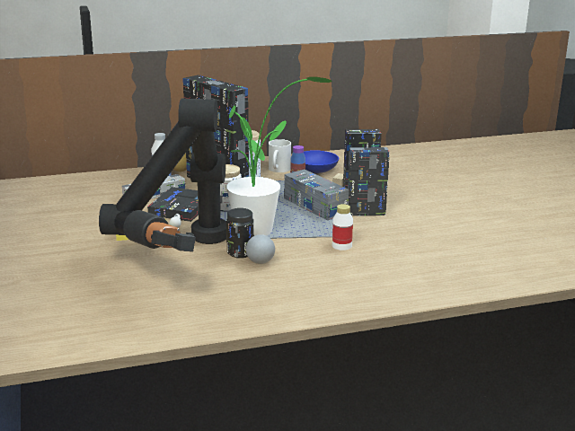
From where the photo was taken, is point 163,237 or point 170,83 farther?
point 170,83

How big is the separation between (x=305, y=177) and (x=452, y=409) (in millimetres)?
824

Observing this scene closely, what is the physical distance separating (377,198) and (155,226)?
0.671m

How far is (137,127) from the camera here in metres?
2.509

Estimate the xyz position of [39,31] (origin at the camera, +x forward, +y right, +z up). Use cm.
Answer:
(472.5, -145.3, 107.8)

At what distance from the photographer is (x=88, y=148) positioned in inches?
98.00

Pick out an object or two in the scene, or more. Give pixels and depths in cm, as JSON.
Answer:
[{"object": "box", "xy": [176, 204], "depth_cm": 208.8}, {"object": "bottle", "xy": [342, 228], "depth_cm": 188.6}]

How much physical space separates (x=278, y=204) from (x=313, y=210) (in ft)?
0.356

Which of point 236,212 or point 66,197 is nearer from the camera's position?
point 236,212

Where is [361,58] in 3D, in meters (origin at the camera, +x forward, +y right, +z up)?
(2.639, 0.243, 0.514)

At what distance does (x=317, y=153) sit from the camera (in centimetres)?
246.3

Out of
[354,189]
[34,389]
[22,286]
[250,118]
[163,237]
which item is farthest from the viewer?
[250,118]

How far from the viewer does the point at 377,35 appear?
15.054 feet

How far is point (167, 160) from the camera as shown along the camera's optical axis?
5.658 ft

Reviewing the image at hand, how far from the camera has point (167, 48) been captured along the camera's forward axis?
470.9 centimetres

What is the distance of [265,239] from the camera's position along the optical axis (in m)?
1.810

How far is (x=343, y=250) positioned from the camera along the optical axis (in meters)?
1.908

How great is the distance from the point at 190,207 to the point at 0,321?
24.22 inches
